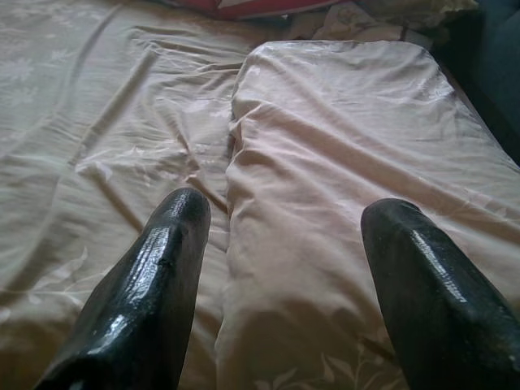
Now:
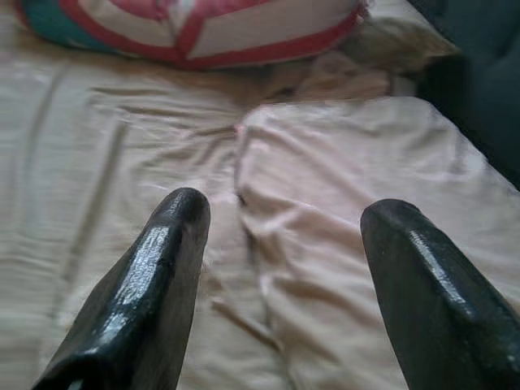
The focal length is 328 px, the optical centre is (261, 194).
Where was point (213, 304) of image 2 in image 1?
[189, 179]
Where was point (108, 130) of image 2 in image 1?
[140, 57]
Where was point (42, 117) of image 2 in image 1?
[92, 44]
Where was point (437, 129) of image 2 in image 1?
[416, 66]
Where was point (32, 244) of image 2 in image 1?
[68, 123]
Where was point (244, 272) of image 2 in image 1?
[219, 161]
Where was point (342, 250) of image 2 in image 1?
[287, 135]
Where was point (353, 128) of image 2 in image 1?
[338, 61]
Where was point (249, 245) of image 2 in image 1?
[230, 146]
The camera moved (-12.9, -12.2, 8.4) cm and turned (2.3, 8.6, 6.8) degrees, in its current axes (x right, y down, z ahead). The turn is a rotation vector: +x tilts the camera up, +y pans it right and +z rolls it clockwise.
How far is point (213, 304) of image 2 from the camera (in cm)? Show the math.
In image 1: (189, 179)
Lens distortion: small
Corrected for the turn = (189, 179) rotated by (-2.3, -8.6, -6.8) degrees = (135, 204)
Disparity in y = 204 − 304 = -100 px
Pixels from centre = 204 − 194 = 10 px
Depth = (focal length × move down − pixels from centre × move ahead) ÷ disparity = (328 × (-12.2) − 10 × 8.4) ÷ (-100) = (-4001.6 − 84) ÷ (-100) = -4085.6 ÷ (-100) = 40.9 cm
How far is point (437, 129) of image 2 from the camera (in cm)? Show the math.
In image 1: (416, 66)
Lens distortion: small
Corrected for the turn = (416, 66) rotated by (-2.3, -8.6, -6.8) degrees = (344, 74)
Disparity in x = 344 − 437 = -93 px
Pixels from centre = 344 − 261 = 83 px
Depth = (focal length × move right − pixels from centre × move ahead) ÷ disparity = (328 × (-12.9) − 83 × 8.4) ÷ (-93) = (-4231.2 − 697.2) ÷ (-93) = -4928.4 ÷ (-93) = 53.0 cm
